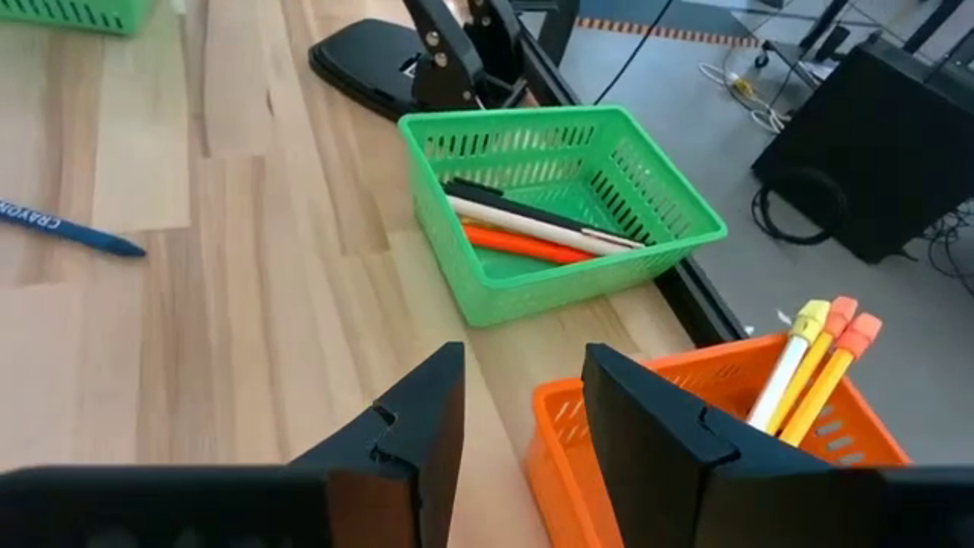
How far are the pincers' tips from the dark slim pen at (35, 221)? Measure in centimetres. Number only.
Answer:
25.1
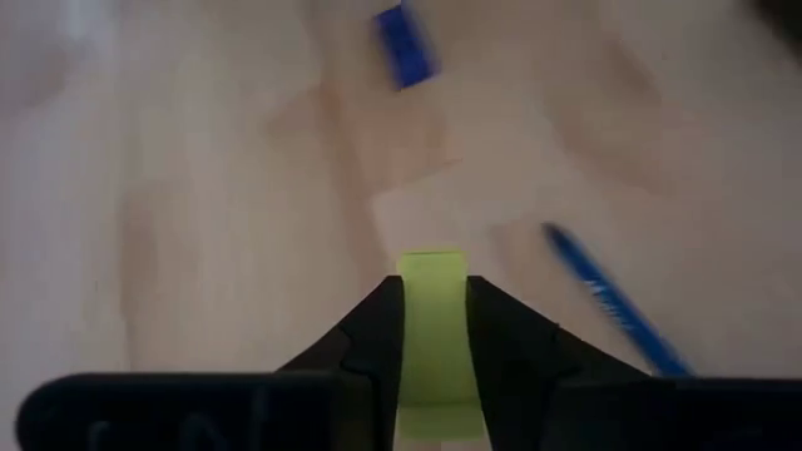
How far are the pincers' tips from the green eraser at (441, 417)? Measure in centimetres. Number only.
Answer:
3.0
